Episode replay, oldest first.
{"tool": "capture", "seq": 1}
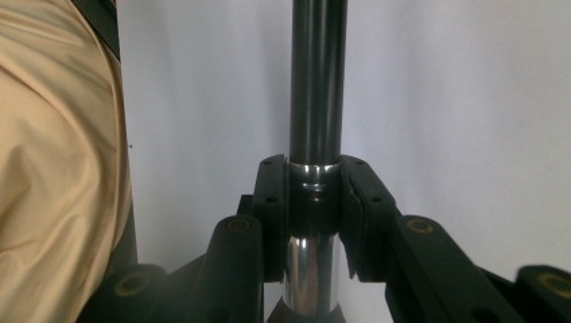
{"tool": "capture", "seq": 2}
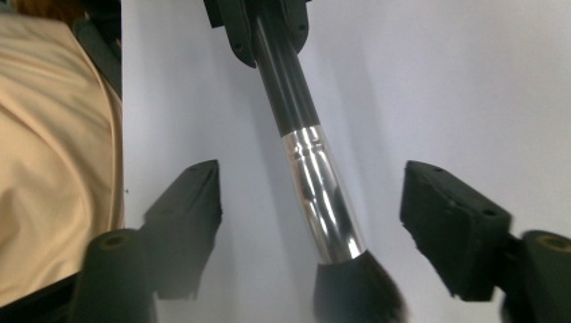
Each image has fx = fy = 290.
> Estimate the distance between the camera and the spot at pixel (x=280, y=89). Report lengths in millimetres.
113 millimeters
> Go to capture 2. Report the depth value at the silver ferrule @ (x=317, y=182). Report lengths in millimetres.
105 millimeters
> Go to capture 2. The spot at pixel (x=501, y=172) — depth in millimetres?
162 millimeters
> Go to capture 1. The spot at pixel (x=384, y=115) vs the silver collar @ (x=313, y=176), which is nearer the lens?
the silver collar @ (x=313, y=176)
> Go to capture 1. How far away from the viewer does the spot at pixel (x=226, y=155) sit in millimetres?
184 millimeters
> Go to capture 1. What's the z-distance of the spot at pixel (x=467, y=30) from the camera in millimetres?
169 millimeters
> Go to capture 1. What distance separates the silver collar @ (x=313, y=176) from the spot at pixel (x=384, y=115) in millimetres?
112 millimeters
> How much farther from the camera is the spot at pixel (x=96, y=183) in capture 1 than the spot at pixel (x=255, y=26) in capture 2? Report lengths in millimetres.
101 millimeters
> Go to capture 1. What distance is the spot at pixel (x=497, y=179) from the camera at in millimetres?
166 millimeters
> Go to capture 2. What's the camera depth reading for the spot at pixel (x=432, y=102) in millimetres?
170 millimeters
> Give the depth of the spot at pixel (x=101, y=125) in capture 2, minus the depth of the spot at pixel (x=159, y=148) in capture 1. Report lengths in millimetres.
58 millimeters
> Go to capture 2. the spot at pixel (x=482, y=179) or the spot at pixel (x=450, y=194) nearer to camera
the spot at pixel (x=450, y=194)
